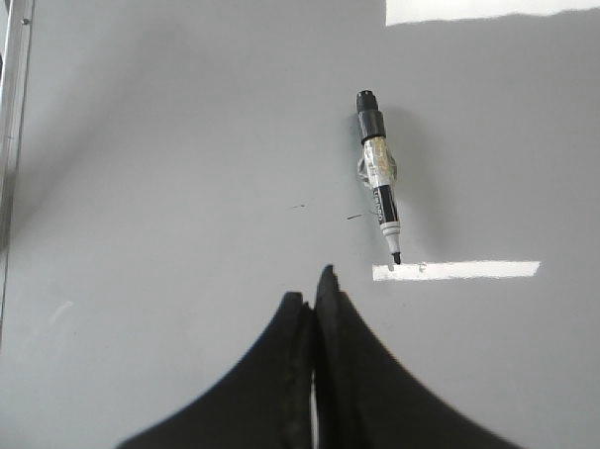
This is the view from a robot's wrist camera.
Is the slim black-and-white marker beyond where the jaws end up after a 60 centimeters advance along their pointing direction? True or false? False.
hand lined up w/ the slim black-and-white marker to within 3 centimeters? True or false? False.
